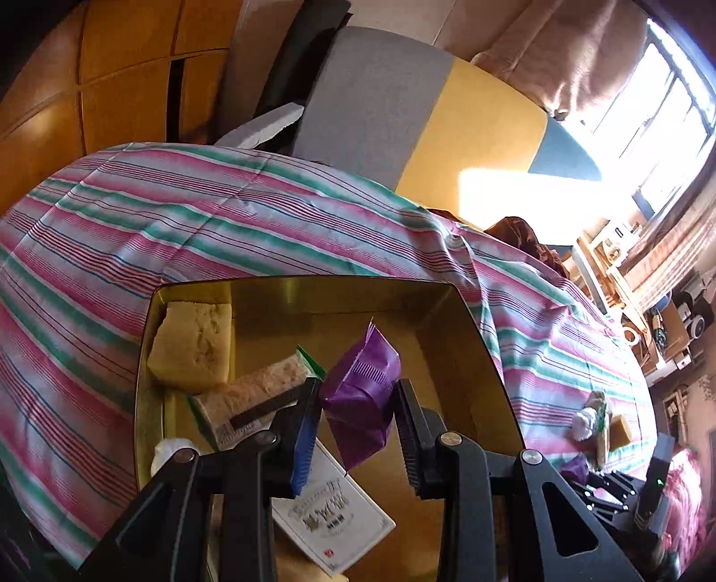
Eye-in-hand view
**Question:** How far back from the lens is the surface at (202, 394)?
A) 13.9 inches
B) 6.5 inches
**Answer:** B

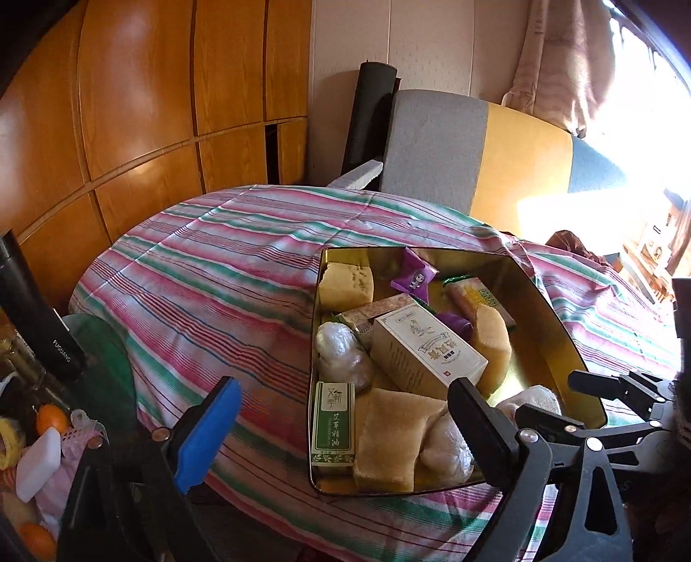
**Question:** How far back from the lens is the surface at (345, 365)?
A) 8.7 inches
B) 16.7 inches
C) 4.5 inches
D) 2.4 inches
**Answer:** A

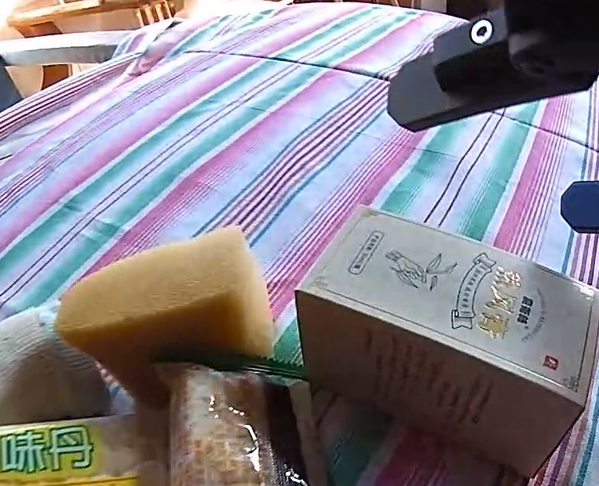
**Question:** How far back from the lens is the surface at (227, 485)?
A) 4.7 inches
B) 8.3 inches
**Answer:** A

